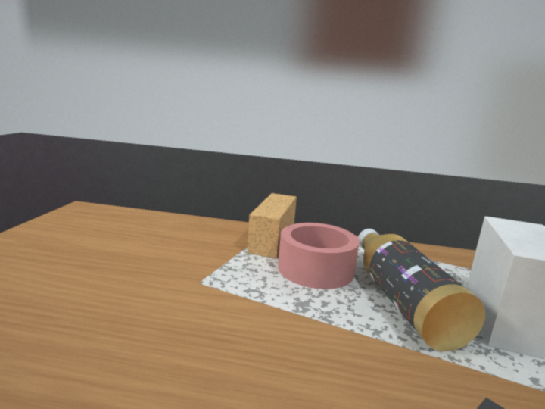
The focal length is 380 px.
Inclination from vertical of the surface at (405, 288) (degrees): 23
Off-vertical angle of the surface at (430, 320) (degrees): 0
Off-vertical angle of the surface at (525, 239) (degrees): 90
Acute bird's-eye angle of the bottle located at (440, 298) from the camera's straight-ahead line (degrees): 11
